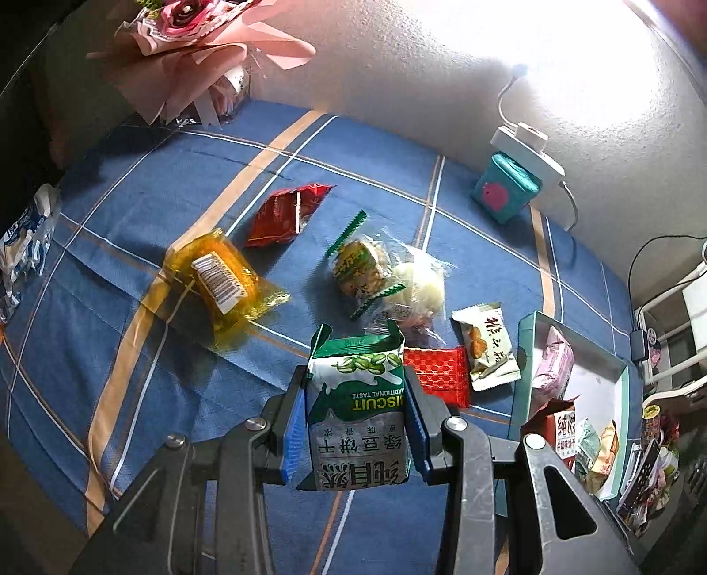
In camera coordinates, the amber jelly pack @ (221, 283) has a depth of 18.4 centimeters.
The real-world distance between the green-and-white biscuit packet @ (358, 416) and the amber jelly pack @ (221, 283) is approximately 14.3 centimeters.
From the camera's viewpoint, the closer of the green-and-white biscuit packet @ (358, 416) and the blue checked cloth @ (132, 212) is the green-and-white biscuit packet.
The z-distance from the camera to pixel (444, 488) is 19.5 centimeters.
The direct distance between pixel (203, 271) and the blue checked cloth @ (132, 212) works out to 19.0 centimeters.
